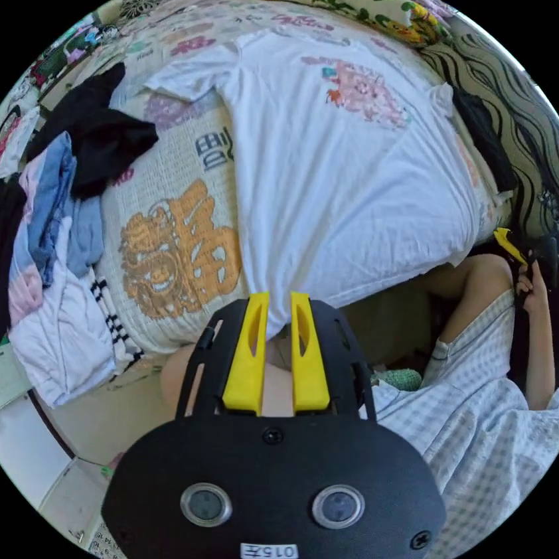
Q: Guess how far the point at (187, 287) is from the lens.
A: approximately 0.251 metres
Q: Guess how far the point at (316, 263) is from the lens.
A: approximately 0.266 metres
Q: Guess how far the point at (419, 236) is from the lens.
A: approximately 0.286 metres
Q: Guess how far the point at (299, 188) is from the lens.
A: approximately 0.260 metres
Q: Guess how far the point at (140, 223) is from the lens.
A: approximately 0.237 metres
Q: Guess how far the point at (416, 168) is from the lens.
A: approximately 0.273 metres
